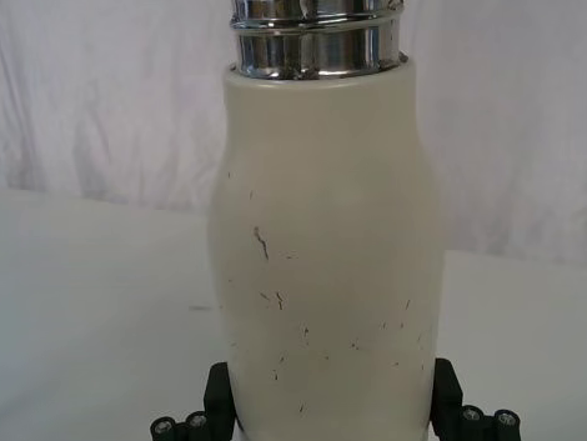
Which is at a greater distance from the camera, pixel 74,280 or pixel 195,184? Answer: pixel 195,184
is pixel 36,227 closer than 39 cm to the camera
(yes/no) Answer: No.
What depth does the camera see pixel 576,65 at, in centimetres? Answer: 43.3
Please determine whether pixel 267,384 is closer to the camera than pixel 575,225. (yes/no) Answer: Yes.
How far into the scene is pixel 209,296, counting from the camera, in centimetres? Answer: 42.4
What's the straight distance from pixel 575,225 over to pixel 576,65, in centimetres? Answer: 15.9
